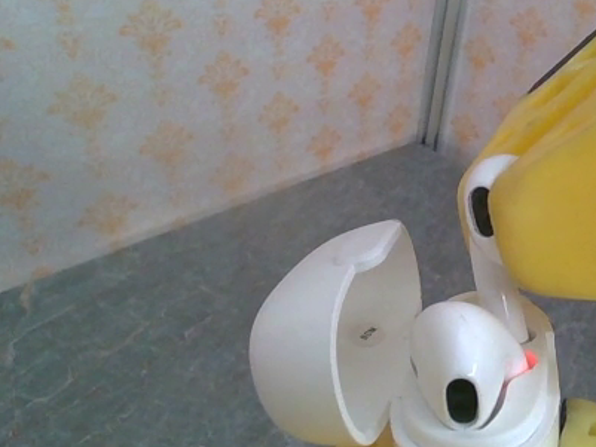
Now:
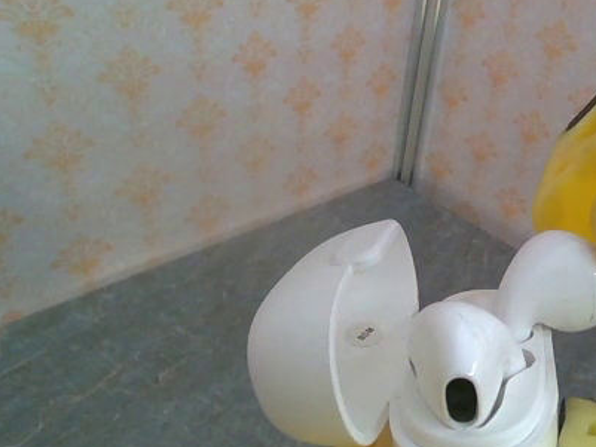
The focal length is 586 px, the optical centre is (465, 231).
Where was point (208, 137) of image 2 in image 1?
[232, 95]
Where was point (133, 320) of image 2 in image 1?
[158, 278]
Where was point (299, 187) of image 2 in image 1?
[323, 150]
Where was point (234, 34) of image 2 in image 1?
out of view
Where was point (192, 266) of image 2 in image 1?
[217, 226]
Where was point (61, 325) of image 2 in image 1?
[88, 283]
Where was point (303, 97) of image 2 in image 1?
[327, 55]
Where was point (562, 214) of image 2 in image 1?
moved
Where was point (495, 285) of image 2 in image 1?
hidden
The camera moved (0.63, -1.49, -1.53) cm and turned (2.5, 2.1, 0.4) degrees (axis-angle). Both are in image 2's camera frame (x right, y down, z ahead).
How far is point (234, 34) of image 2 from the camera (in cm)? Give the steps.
Match in image 1: out of view, so can't triangulate
Depth ≈ 63.3 cm
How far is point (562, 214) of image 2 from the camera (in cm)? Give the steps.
Match in image 1: it moved, so can't triangulate
Depth ≈ 9.8 cm
